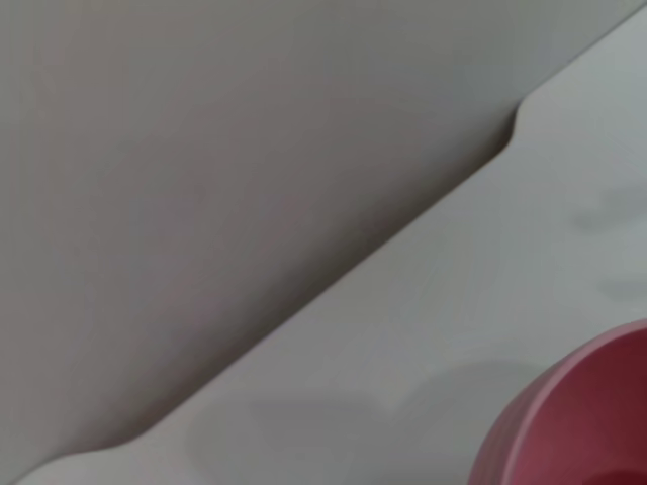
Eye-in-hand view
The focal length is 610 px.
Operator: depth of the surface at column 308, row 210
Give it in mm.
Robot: 358
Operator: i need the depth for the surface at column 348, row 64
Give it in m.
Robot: 0.308
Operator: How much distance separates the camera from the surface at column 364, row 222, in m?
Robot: 0.405
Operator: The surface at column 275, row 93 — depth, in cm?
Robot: 28.6
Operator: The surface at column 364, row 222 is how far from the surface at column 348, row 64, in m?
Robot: 0.124
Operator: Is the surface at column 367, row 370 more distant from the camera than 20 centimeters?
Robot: Yes
